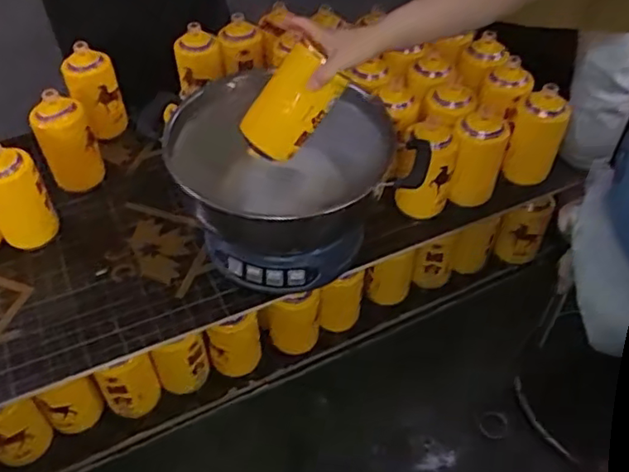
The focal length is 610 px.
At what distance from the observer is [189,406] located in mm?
1048

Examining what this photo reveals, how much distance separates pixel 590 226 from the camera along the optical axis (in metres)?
0.916

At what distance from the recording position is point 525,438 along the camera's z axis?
1132 millimetres

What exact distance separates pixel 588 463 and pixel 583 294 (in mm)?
360

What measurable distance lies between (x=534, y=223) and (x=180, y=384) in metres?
0.743

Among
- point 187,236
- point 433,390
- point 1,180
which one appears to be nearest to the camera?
point 1,180

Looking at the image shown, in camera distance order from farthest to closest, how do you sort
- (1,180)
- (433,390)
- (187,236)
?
(433,390)
(187,236)
(1,180)

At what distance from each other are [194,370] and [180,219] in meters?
0.268

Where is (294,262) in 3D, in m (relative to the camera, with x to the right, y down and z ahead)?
(-0.031, 0.041, 0.914)

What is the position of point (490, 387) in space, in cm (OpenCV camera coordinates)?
(34.6, 29.9, 118.9)

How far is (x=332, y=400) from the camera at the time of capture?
118.8cm

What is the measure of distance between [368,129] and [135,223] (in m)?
0.440

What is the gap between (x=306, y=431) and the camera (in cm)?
117.3

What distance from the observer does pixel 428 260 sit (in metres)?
1.179

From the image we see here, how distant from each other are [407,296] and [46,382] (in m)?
0.671

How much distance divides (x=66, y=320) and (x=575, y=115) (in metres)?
1.089

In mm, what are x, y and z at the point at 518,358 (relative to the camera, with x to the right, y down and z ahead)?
(406, 245, 1205)

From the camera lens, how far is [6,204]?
96.9 cm

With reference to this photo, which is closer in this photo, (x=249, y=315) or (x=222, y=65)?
(x=249, y=315)

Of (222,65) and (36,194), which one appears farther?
(222,65)

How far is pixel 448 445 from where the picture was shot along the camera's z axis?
1.127 meters

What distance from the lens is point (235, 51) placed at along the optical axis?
1.217 m

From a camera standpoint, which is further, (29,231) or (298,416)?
(298,416)
